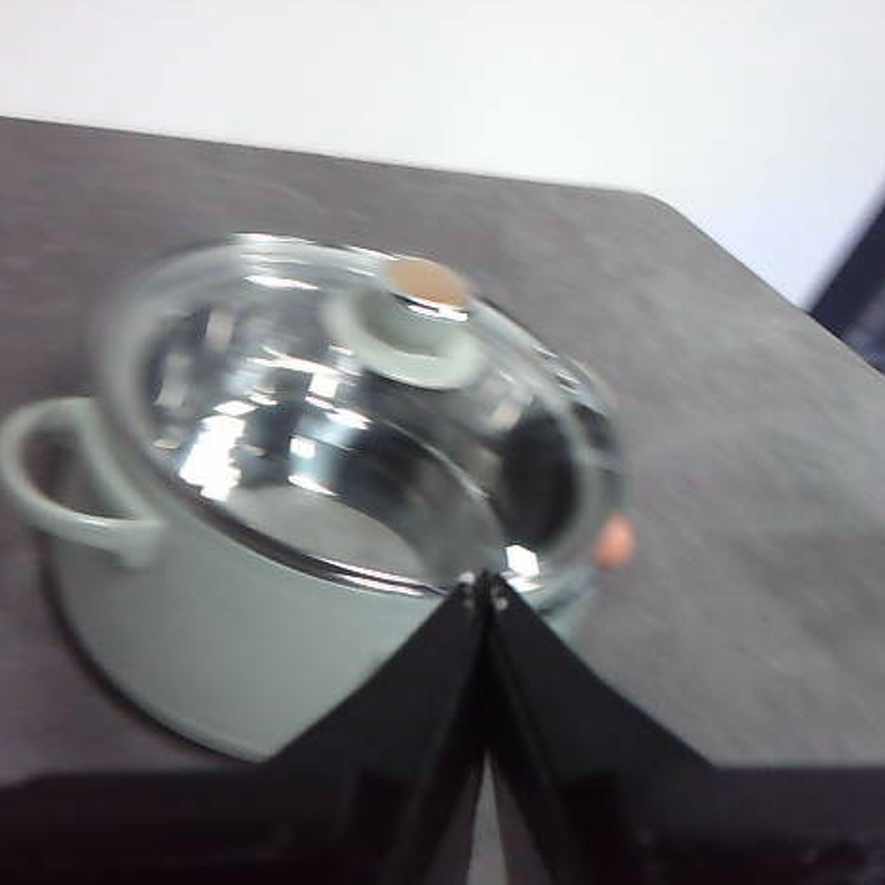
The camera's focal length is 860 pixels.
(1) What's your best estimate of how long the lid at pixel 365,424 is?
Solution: 23.2 centimetres
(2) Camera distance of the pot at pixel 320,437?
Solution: 47.0 centimetres
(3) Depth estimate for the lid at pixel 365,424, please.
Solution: 46.4 centimetres
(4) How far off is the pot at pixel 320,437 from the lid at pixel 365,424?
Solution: 2.7 centimetres
